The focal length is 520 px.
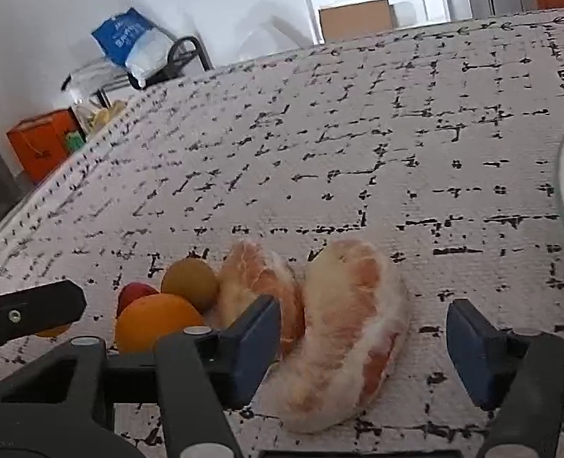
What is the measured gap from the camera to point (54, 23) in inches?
80.04

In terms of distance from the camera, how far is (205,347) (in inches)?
3.88

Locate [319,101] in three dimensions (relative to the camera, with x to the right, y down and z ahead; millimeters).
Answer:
(26, -93, 374)

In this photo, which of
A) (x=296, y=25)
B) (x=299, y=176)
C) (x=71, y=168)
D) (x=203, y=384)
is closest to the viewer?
(x=203, y=384)

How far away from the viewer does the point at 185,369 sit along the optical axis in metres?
0.085

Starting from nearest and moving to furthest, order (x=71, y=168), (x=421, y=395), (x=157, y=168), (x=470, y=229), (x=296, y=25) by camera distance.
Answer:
(x=421, y=395) < (x=470, y=229) < (x=157, y=168) < (x=71, y=168) < (x=296, y=25)

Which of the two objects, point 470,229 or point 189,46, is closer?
point 470,229

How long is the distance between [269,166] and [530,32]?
23.9cm

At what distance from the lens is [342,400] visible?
0.161 m

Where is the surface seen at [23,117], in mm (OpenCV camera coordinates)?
(-1389, -549, 2465)

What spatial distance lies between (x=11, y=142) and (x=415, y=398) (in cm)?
270.6

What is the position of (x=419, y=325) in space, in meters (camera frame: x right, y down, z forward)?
(0.051, 0.037, 0.188)

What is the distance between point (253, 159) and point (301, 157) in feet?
0.129

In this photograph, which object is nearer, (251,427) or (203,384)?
(203,384)

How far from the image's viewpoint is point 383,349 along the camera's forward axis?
17.0cm

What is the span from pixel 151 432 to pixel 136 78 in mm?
1763

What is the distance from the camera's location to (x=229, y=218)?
0.923 ft

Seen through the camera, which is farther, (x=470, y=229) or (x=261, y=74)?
(x=261, y=74)

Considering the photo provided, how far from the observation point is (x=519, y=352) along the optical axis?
8.7 centimetres

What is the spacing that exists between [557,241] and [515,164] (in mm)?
59

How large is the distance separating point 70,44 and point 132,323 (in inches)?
88.34

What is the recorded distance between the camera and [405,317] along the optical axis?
0.183m

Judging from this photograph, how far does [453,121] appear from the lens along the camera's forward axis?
28.5cm
